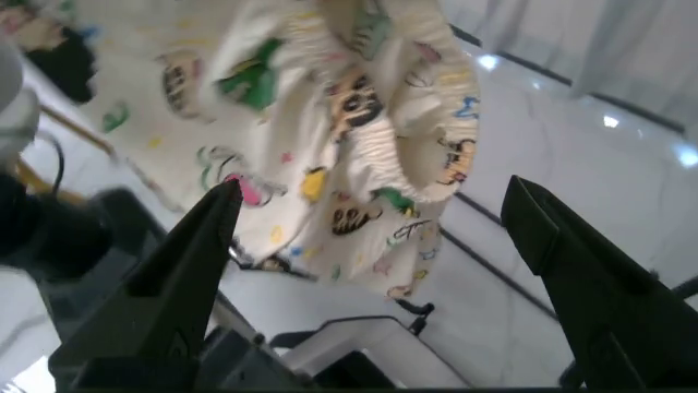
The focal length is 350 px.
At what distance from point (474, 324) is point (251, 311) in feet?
2.165

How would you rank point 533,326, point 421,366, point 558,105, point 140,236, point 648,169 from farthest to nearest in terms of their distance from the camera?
point 558,105, point 648,169, point 533,326, point 421,366, point 140,236

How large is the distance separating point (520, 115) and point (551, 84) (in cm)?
19.6

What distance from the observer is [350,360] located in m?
0.751

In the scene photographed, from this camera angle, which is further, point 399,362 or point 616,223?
point 616,223

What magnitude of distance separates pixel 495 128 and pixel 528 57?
14.51 inches

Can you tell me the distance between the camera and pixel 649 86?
45.82 inches

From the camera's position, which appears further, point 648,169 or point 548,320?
point 648,169

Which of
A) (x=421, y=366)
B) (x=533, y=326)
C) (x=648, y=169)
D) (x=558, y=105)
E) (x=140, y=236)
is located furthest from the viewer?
(x=558, y=105)

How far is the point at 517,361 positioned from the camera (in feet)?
2.983

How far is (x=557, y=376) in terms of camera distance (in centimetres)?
87.8

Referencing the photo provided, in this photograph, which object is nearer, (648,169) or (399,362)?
(399,362)

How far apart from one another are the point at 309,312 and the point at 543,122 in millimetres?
1063

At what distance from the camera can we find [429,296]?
3.391 ft

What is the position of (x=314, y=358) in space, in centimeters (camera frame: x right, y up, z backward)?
(-6.9, -34.8, -75.8)

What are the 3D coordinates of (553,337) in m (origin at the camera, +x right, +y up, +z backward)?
(0.545, -0.373, -0.924)

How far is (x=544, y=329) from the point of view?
0.938 metres

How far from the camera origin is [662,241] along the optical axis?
3.284 ft

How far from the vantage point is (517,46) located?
1.427m

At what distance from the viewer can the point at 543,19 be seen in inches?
50.89

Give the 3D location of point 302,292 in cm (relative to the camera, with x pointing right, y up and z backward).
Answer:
(-13.7, -29.6, -109.9)

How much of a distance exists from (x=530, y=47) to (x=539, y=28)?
0.075 m

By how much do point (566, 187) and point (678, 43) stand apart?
52.2 cm
